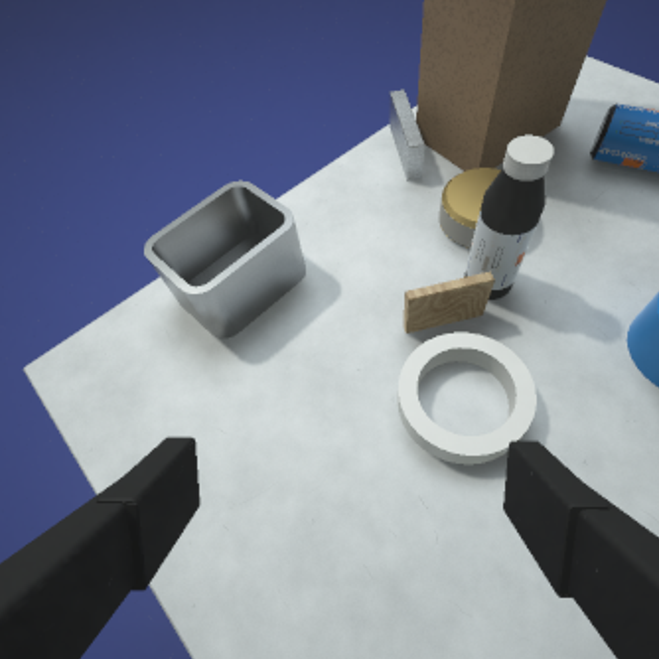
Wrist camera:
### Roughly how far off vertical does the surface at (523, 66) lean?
0 degrees.

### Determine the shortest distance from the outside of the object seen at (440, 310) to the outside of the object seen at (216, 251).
11.4 centimetres.

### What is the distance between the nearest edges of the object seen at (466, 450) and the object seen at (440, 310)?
2.3 centimetres.

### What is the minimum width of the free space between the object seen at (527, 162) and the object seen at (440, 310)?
1.1 centimetres.

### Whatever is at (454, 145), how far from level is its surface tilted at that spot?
90 degrees.

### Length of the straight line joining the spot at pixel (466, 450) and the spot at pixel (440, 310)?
12.4 centimetres.

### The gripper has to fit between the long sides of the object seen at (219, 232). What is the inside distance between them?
7.5 centimetres.

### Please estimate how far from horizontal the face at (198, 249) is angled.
90 degrees.

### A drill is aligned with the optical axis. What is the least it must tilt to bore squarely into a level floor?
33 degrees.

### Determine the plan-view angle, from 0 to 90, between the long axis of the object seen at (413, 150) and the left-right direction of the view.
83 degrees.

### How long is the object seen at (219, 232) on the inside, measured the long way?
10.5 centimetres.

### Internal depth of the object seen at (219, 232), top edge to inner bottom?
6.2 centimetres.

